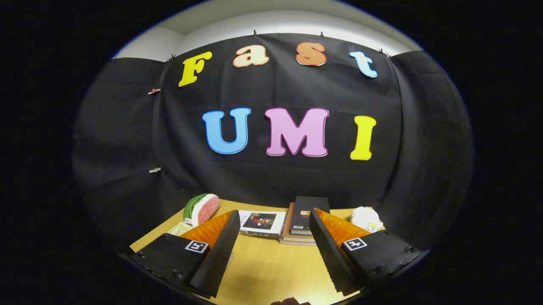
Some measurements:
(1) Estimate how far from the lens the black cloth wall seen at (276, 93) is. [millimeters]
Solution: ~726 millimeters
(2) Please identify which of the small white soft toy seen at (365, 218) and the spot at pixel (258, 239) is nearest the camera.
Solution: the small white soft toy seen at (365, 218)
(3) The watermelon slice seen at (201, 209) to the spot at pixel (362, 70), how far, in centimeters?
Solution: ~132.0 centimeters
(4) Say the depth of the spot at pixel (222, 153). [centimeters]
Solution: ~88.6 centimeters
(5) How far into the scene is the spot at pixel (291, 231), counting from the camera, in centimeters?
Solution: ~46.1 centimeters
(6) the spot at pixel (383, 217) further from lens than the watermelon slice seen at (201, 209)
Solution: yes
